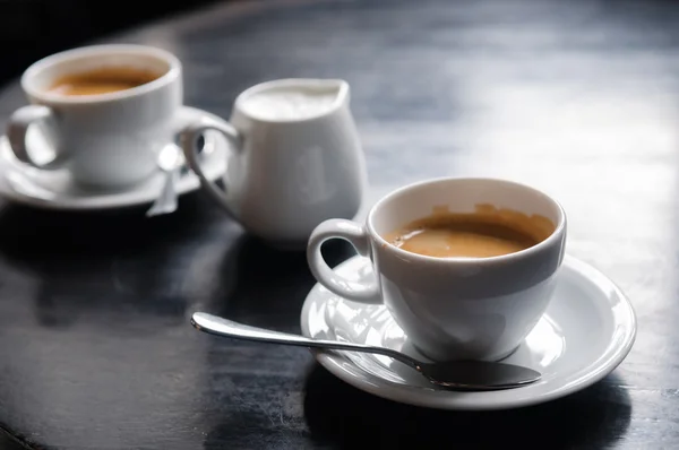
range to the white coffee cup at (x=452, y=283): 57 cm
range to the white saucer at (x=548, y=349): 61 cm
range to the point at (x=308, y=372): 61 cm
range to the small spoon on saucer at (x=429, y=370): 58 cm
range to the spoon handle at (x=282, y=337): 60 cm
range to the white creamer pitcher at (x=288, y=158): 70 cm
